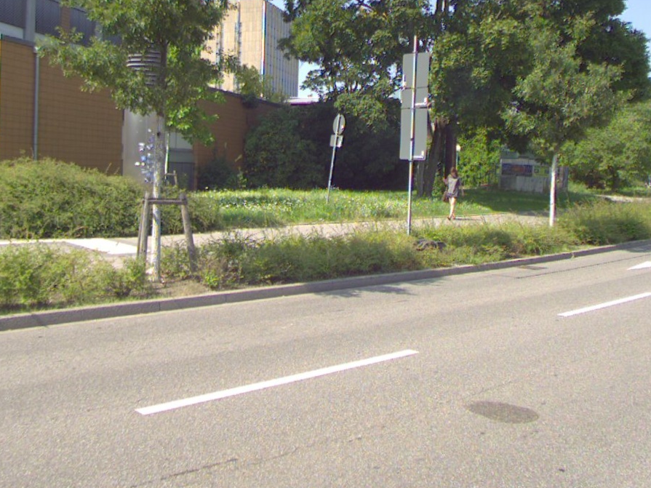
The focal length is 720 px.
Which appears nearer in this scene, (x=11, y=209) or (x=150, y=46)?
(x=150, y=46)

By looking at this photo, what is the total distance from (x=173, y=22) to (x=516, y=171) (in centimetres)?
3657

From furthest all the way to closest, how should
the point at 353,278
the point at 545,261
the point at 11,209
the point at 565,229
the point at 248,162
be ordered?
the point at 248,162 → the point at 565,229 → the point at 545,261 → the point at 11,209 → the point at 353,278

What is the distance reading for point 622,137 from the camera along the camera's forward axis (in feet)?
198

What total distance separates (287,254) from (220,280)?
1.25 m

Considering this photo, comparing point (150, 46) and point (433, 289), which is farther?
point (433, 289)

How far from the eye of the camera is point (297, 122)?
35.9m

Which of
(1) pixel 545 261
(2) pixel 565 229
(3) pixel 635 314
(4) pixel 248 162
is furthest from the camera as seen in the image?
(4) pixel 248 162

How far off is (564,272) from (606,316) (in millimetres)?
4390

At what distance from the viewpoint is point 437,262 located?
1293cm

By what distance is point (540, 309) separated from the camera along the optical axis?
913cm

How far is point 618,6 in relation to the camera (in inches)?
1069

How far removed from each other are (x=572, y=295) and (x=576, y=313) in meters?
1.60

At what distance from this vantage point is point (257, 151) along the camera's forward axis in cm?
3578

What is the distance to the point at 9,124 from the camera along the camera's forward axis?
20675 millimetres

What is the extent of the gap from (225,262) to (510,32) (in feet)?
56.4

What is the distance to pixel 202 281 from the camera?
369 inches

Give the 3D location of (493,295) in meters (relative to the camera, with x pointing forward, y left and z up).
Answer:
(10.08, -2.22, -0.65)

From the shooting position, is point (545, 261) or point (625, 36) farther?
point (625, 36)

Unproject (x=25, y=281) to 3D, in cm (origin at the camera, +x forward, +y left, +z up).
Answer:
(754, 323, -40)

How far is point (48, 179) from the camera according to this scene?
1410 centimetres

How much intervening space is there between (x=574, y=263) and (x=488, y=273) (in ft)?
8.63

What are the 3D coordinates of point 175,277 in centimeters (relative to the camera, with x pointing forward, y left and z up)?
(947, 199, -43)
